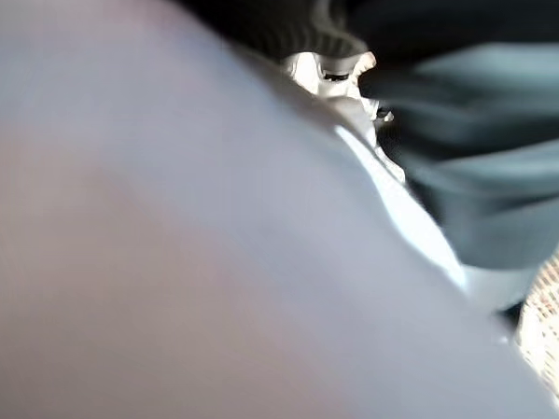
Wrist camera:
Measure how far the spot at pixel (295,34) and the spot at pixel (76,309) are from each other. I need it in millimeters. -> Approximately 84 millimeters.
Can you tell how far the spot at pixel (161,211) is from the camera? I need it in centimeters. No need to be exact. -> It's about 6 centimeters away.
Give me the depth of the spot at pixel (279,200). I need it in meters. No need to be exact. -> Roughly 0.06 meters from the viewpoint.
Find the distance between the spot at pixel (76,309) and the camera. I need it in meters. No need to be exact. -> Estimated at 0.05 meters.
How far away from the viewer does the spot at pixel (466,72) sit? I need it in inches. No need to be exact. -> Depth: 2 inches.
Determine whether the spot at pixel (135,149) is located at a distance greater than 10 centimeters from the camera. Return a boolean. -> False
